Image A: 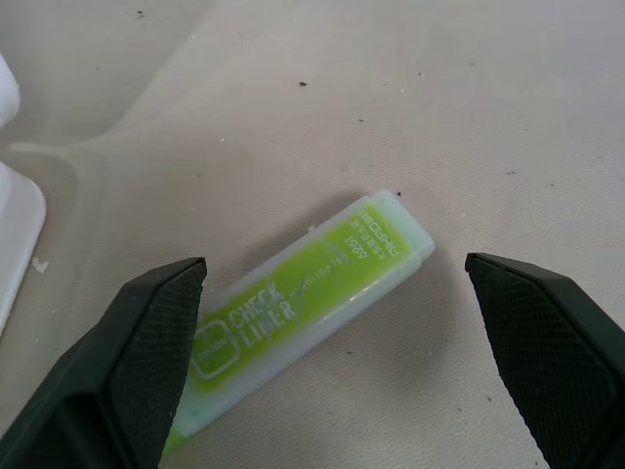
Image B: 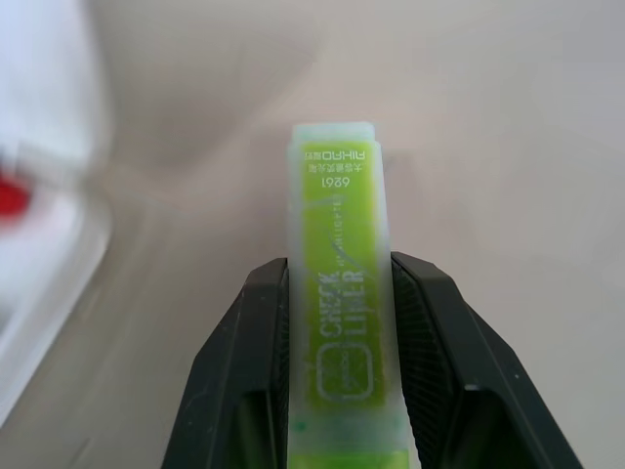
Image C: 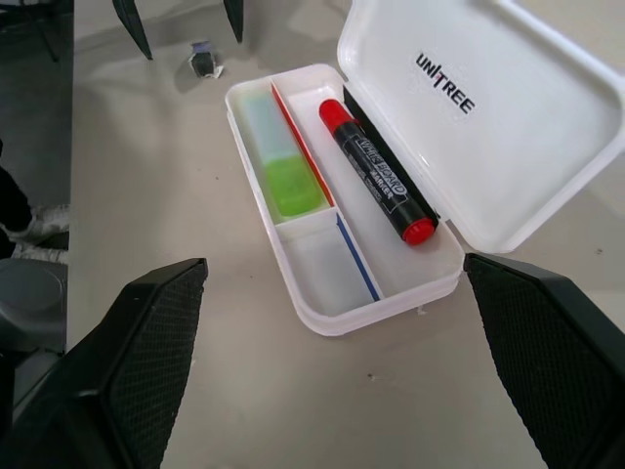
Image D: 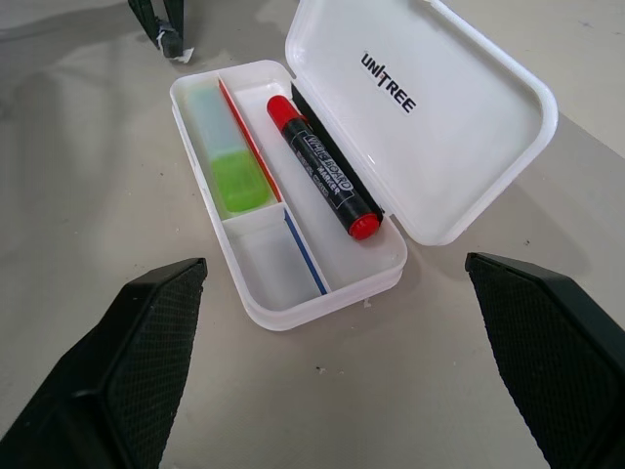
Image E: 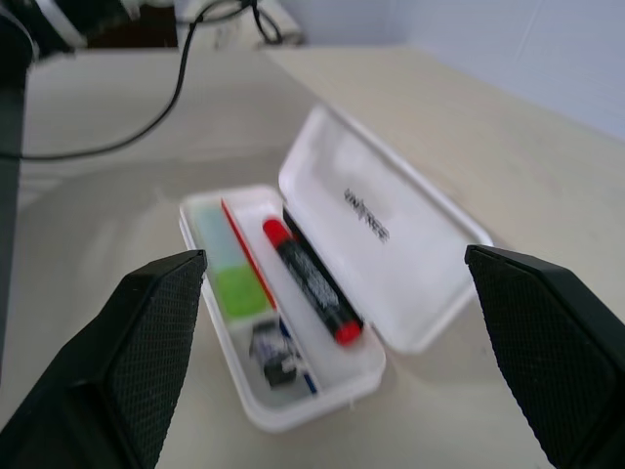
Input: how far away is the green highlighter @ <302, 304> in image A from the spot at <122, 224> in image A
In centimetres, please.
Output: 6.0 cm
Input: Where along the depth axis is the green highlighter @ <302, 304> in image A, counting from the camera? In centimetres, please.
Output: 9.5 cm
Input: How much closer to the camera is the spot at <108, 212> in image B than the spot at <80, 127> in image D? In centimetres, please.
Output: 15.5 cm
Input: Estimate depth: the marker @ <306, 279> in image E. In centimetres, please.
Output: 26.3 cm
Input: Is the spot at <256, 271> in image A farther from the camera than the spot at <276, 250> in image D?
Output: nope
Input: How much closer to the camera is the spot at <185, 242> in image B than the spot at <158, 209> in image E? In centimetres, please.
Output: 22.4 cm
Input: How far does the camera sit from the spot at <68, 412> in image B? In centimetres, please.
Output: 9.9 cm
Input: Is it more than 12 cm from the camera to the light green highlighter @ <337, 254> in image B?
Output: nope
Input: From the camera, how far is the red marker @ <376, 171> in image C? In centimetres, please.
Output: 21.7 cm
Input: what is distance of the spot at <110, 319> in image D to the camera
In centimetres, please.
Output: 6.7 cm
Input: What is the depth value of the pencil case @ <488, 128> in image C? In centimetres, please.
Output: 17.7 cm
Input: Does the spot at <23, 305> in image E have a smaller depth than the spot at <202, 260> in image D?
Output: nope
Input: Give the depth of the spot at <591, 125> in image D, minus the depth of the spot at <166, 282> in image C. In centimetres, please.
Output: 18.6 cm
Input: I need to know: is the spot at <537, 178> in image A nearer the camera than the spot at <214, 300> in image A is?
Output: nope
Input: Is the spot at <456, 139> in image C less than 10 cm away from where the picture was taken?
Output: nope
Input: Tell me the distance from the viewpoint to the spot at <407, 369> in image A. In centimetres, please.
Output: 9.8 cm
